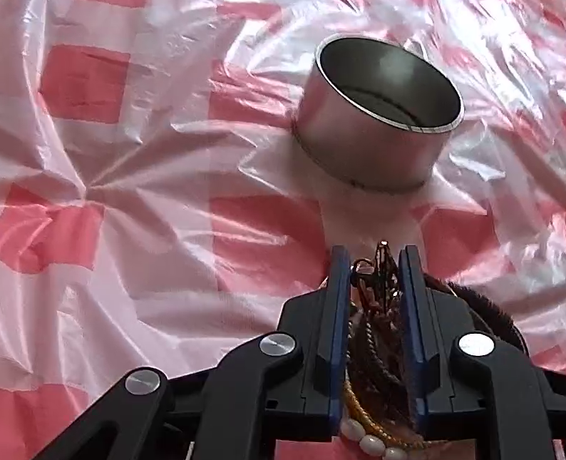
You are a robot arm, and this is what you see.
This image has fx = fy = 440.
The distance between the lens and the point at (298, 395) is 0.073 metres.
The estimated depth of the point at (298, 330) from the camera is 0.089 metres.
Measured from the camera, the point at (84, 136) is 0.228 metres away.
